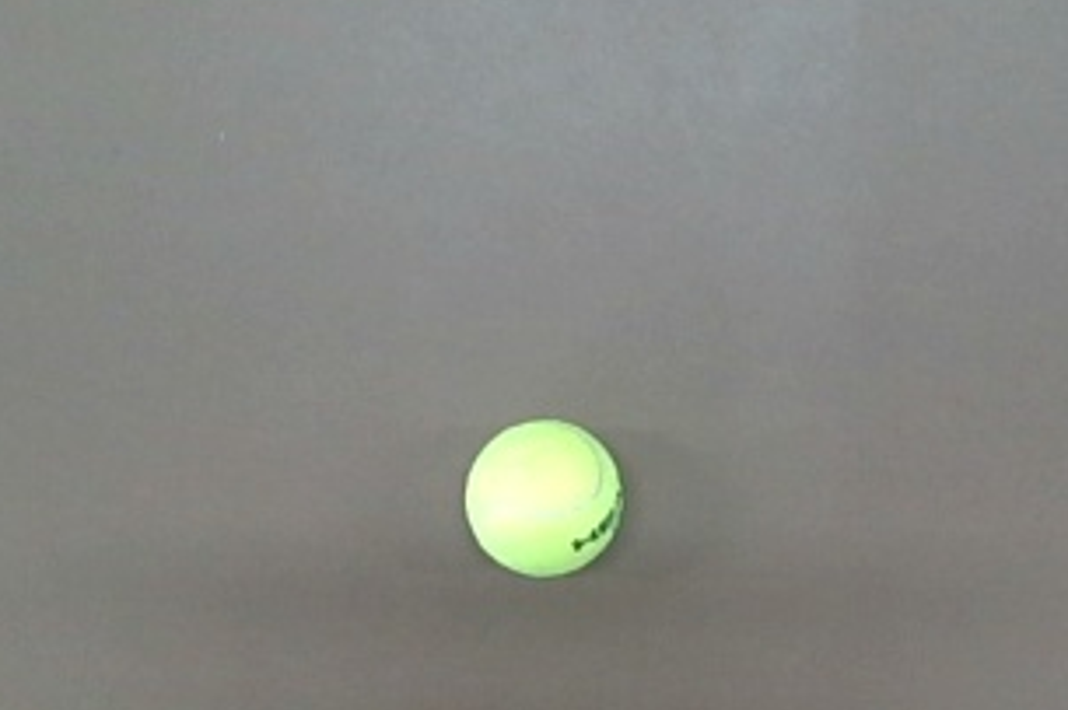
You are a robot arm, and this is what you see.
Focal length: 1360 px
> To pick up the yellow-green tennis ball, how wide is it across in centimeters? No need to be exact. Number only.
6
